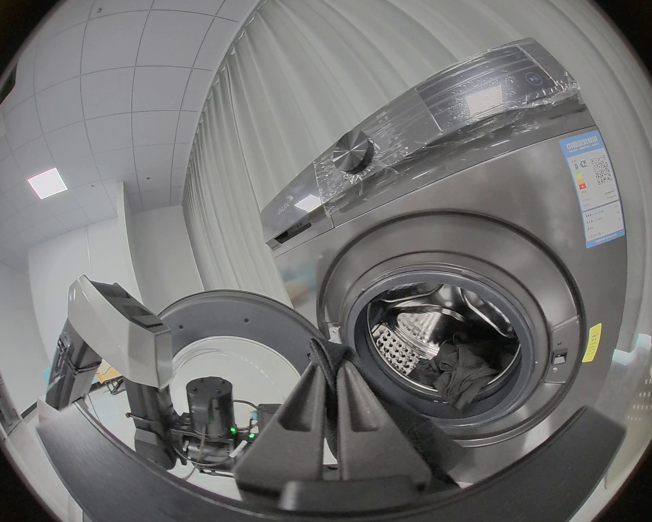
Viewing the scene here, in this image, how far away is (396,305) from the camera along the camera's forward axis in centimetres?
59.9

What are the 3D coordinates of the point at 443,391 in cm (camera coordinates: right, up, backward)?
(25.0, -27.8, -29.7)

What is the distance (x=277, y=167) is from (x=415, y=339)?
1.060 meters

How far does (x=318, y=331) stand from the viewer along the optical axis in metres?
0.374

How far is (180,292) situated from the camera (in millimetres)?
3013

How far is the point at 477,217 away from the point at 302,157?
33.67 inches

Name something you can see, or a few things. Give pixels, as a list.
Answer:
- black cloth (326, 350)

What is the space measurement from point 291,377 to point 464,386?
345 mm

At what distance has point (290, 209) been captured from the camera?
347 millimetres

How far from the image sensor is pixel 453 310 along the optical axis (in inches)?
17.98

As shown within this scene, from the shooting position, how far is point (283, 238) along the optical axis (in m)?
0.393

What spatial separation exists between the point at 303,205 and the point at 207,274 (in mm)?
3169

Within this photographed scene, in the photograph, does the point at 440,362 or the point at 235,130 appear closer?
the point at 440,362

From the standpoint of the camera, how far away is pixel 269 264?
1274 millimetres

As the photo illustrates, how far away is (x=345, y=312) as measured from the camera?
1.096 feet

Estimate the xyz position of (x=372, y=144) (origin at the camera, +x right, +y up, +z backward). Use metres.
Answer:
(0.061, 0.152, -0.211)

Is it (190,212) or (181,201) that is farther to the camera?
(181,201)

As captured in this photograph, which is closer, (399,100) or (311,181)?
(399,100)
